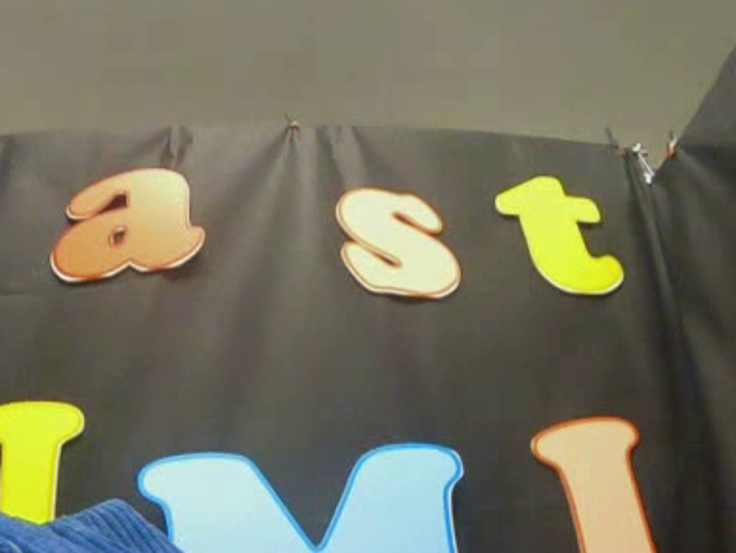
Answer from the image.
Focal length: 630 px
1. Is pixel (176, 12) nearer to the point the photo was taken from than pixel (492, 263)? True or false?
False
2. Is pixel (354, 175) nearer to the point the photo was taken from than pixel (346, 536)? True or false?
False
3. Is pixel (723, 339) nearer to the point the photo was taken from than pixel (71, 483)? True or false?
False
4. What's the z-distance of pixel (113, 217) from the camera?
93.9cm
